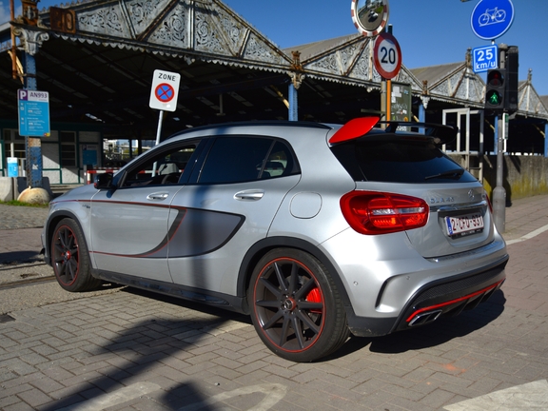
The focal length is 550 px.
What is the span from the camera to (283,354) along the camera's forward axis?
3920 millimetres

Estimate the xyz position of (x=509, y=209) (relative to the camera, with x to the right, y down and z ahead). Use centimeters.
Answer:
(614, 11, 1442)

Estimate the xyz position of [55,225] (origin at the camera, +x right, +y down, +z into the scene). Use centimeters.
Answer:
(-240, 22, 611)

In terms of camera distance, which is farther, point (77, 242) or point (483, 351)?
point (77, 242)

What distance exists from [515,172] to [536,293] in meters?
11.6

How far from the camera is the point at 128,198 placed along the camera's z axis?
16.7 ft

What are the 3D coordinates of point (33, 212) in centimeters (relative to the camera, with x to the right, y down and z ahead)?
(-573, 17, 1328)

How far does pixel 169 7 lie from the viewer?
15721 millimetres

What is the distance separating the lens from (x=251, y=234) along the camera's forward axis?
4002 mm

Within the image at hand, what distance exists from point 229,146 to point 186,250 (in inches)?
36.2

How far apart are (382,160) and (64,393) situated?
256 centimetres

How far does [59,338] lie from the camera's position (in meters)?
4.40

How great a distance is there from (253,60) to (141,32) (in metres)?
3.93

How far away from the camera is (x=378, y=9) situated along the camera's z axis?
8.65 m

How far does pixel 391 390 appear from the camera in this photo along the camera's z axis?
343cm

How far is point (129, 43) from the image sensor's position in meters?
15.4

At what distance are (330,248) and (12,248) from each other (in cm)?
655

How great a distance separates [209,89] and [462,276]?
19.9 meters

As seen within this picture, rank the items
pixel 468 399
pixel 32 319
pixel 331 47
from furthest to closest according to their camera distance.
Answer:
1. pixel 331 47
2. pixel 32 319
3. pixel 468 399

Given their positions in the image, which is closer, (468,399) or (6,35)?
(468,399)

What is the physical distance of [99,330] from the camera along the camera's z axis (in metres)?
4.61

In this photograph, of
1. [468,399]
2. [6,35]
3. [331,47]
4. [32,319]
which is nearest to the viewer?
[468,399]
